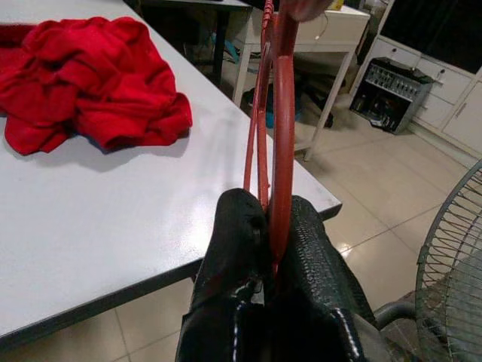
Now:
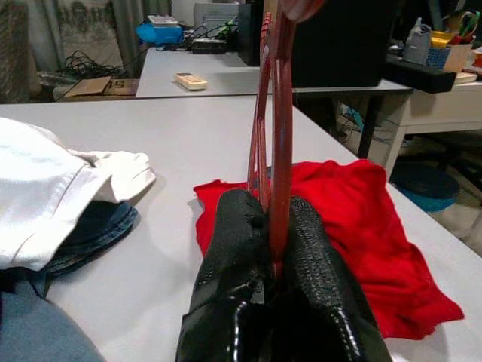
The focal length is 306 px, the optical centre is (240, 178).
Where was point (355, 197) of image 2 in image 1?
[117, 44]
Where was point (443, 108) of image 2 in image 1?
hidden
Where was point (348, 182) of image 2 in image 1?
[113, 33]
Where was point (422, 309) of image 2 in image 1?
[163, 121]
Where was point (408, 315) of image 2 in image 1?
[154, 127]
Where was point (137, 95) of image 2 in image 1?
out of view
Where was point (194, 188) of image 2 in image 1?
out of view
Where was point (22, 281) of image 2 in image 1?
out of view
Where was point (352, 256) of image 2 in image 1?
[105, 82]
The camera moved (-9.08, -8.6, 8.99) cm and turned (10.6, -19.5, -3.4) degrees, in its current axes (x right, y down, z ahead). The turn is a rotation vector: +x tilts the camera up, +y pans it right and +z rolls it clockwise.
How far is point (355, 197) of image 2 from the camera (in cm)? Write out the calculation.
Same point in image 1: (117, 44)
Lens distortion: small
Without the rotation = (117, 44) rotated by (-10.6, 19.5, 3.4) degrees = (236, 111)
Shift in x = 236 − 355 = -119 px
Pixels from centre = 236 − 240 = -4 px
Depth = (focal length × move right − pixels from centre × move ahead) / shift = (306 × (-9.08) − (-4) × 8.99) / (-119) = (-2778.48 − (-35.96)) / (-119) = -2742.52 / (-119) = 23.0 cm
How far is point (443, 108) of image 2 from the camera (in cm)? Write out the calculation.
Same point in image 1: hidden, so can't triangulate
Estimated depth ≈ 86.1 cm
